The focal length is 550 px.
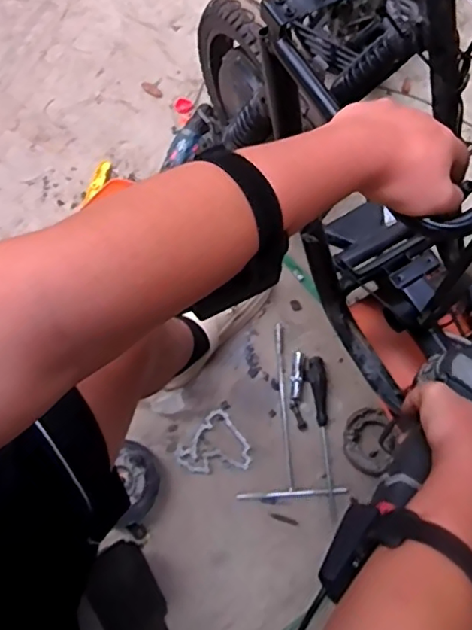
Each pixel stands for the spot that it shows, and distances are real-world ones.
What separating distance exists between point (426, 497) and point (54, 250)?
340 mm

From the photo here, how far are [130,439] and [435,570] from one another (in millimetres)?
728

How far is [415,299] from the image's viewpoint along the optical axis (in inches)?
28.12

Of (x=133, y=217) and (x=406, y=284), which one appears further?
(x=406, y=284)

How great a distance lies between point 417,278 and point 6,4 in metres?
1.190

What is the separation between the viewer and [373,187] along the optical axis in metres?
0.385

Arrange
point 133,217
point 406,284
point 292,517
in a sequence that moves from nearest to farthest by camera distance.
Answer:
1. point 133,217
2. point 406,284
3. point 292,517

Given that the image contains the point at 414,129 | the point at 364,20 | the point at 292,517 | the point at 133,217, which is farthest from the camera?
the point at 292,517

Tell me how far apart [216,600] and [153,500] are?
0.189 meters

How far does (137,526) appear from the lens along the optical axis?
3.286 feet

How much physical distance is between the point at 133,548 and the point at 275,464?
263 millimetres

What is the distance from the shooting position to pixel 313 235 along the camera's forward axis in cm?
63.5

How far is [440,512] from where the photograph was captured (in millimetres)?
420

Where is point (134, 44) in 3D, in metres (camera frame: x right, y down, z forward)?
(-0.237, -0.634, 1.225)

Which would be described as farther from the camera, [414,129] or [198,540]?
[198,540]

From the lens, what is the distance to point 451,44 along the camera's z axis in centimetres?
56.4

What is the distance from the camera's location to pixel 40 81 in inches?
47.82

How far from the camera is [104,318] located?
0.265 meters

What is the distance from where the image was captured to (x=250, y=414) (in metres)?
1.039

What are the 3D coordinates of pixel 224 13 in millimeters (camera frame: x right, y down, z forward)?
(-18, -454, 776)

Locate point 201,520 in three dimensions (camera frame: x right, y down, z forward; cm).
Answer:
(-5.5, 34.2, 101.9)

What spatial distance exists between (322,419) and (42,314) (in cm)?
83.6
